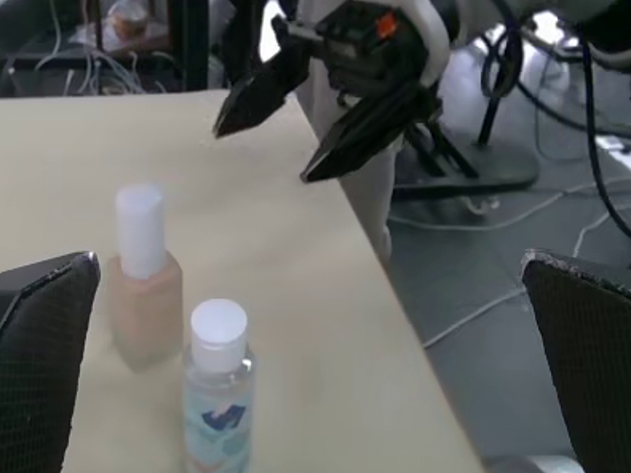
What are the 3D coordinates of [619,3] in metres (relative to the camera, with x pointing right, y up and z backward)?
(0.175, 0.135, -0.376)

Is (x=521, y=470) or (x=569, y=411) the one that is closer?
(x=569, y=411)

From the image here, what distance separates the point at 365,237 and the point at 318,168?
154 millimetres

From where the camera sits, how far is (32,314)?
7.2cm

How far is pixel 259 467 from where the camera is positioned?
0.31m

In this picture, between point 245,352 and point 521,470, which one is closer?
point 245,352

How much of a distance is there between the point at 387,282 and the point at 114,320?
18.8 centimetres

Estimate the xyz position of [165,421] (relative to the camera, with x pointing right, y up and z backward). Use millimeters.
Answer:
(-79, -97, -325)

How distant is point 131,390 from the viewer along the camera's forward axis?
33.8 cm

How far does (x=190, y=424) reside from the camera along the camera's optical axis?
273 mm

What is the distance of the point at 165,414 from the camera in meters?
0.33

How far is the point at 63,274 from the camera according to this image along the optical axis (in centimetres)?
8.4

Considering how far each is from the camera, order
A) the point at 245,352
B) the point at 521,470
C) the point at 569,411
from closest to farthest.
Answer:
the point at 569,411 < the point at 245,352 < the point at 521,470

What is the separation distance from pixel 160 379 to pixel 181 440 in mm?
42

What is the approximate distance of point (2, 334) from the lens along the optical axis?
0.07 metres

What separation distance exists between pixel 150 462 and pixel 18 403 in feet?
0.85

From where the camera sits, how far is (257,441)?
323 mm

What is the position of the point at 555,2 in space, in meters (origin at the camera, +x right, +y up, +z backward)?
(0.139, 0.136, -0.374)

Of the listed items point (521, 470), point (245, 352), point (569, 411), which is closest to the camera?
point (569, 411)

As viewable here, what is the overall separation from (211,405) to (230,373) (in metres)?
0.02

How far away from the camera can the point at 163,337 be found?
350 mm

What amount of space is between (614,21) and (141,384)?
0.35 metres
